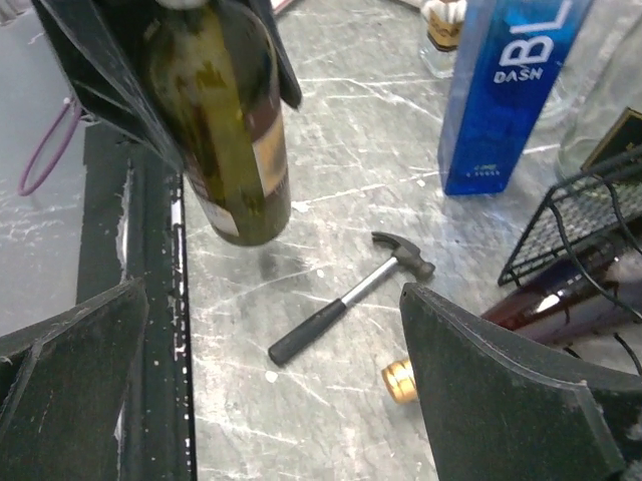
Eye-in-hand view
Prompt: Suppose the picture were reflected as in a mirror. Where would the gold cap at x=399, y=380 sit relative to the gripper, right or left?
Response: left

Prompt: With the photo rotated by two full turns, is the green wine bottle at x=210, y=67 to the left or right of the gold cap at x=399, y=380?
Response: left

Prompt: After exchanging the positions of the gold cap at x=399, y=380 and the green wine bottle at x=210, y=67, would the camera see the green wine bottle at x=210, y=67 as the more distant of the two?
Response: yes

Prompt: Which of the gold cap at x=399, y=380 or the green wine bottle at x=210, y=67 would a ball rolled straight from the camera at constant speed take longer to hit, if aimed at each in turn?
Response: the gold cap

